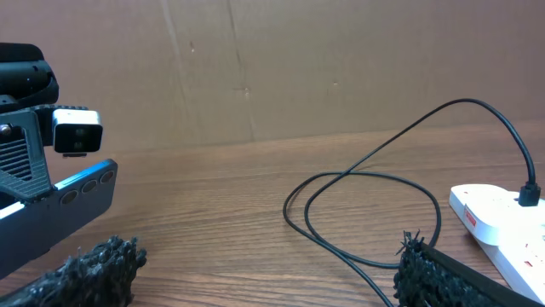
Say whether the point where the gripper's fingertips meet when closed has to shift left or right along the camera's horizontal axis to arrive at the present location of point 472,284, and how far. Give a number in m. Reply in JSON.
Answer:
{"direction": "right", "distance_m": 0.047}

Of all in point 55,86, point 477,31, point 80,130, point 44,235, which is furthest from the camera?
point 477,31

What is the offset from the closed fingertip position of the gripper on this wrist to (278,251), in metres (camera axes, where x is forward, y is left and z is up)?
(0.243, -0.011, -0.086)

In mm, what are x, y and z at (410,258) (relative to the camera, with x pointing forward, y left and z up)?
(89, -46, -34)

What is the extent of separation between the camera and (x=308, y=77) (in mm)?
582

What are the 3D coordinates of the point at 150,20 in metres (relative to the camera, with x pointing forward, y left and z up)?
(0.584, 0.255, 0.279)

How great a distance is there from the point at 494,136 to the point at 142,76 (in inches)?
28.83

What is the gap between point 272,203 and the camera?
428mm

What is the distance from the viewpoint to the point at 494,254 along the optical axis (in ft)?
0.880

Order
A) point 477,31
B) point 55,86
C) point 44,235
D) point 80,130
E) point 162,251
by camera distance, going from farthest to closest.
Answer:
point 477,31 → point 162,251 → point 55,86 → point 80,130 → point 44,235

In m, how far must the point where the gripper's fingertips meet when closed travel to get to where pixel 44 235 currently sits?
0.231

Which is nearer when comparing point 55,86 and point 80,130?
point 80,130

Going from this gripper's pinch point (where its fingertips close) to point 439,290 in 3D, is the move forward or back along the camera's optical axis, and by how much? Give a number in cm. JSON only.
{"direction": "back", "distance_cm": 2.0}

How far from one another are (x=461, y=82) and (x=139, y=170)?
698 millimetres

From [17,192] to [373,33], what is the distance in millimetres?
566

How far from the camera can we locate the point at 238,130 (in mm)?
656

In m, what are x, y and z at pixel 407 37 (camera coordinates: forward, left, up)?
(0.523, -0.262, 0.218)

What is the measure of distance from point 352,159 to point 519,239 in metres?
0.272

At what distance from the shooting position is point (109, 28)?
1.981 ft

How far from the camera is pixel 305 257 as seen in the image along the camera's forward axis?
0.322 metres

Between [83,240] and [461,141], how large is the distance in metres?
0.663

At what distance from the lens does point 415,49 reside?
1.735 feet

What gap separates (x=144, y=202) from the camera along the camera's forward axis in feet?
1.603

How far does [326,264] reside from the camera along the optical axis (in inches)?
12.14

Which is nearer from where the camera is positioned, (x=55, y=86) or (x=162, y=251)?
(x=55, y=86)

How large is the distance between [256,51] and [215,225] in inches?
14.41
